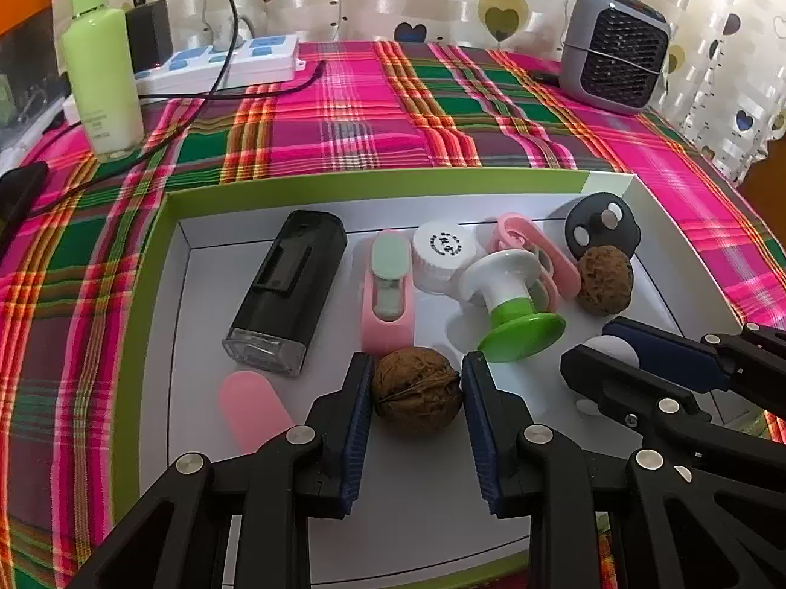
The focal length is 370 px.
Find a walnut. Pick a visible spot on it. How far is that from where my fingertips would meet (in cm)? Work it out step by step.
Where the fingertips would meet: at (416, 366), depth ≈ 13.1 cm
Walnut: at (416, 387), depth ≈ 10.3 cm
Forward = object depth − fingertip depth = 10.3 − 13.1 = -2.8 cm
Right of the fingertips ≈ 0.0 cm
Down from the fingertips ≈ -0.1 cm
Straight-line distance = √(forward² + right² + down²) = √((-2.8)² + 0.0² + (-0.1)²) = 2.8 cm
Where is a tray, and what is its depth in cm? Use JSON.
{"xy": [357, 182], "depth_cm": 14.9}
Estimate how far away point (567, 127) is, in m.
0.29
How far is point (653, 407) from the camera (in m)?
0.09
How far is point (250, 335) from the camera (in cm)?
11.0
